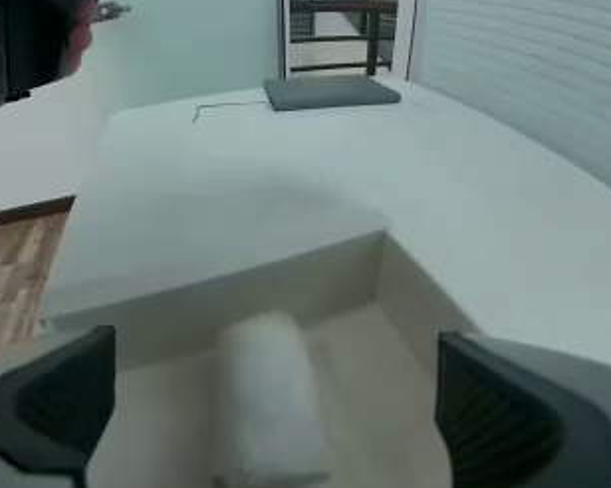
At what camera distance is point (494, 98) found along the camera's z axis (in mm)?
438

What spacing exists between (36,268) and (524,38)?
1783 mm

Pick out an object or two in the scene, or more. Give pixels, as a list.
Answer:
- small white rolled towel [268,405]
- open white box [383,356]

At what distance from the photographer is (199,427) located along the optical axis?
0.471 ft

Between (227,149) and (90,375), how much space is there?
291 millimetres

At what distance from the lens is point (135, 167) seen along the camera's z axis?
0.287 metres

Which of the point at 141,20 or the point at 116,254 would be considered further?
the point at 141,20

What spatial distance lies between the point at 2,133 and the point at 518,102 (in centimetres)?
190.1

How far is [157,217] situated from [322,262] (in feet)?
0.472

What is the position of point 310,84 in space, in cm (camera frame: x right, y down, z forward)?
(1.5, -28.1, 48.3)

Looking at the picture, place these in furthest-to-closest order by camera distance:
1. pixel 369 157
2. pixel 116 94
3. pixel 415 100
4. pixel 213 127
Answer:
pixel 116 94 > pixel 415 100 > pixel 213 127 > pixel 369 157

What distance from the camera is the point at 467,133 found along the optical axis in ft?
1.152

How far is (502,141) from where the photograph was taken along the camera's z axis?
13.31 inches

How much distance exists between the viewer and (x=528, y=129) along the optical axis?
401 mm

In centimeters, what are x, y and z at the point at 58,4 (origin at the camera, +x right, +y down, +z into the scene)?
(-13.3, -12.6, 9.6)

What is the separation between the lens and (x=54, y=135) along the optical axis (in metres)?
1.063

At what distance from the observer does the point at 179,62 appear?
1051 mm

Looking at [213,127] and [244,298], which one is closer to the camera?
[244,298]
